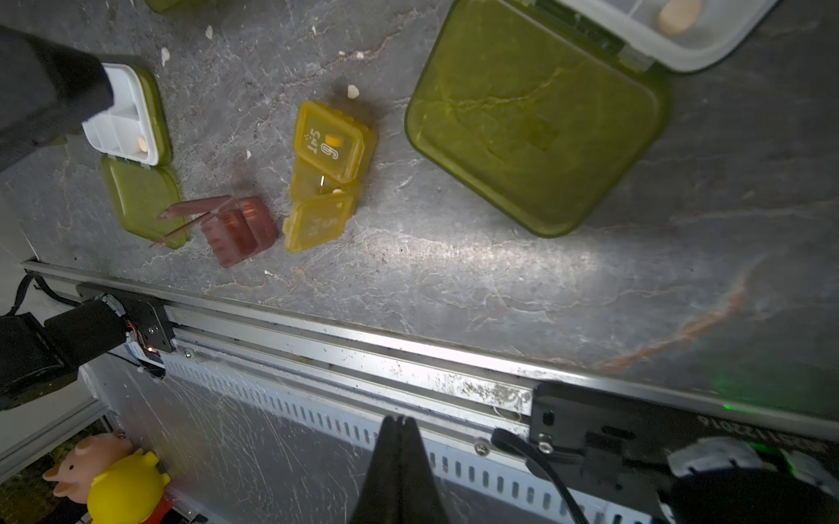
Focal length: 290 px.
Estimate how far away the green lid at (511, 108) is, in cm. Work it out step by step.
Physical size ≈ 10.6 cm
Endpoints: (427, 63), (628, 170)
Apparent size = sqrt((628 - 427)^2 + (170 - 63)^2) = 228 px
Distance = focal length * physical size / apparent size = 290 * 10.6 / 228 = 13.5 cm
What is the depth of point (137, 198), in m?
0.288
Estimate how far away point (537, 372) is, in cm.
18.8
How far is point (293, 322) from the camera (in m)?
0.269
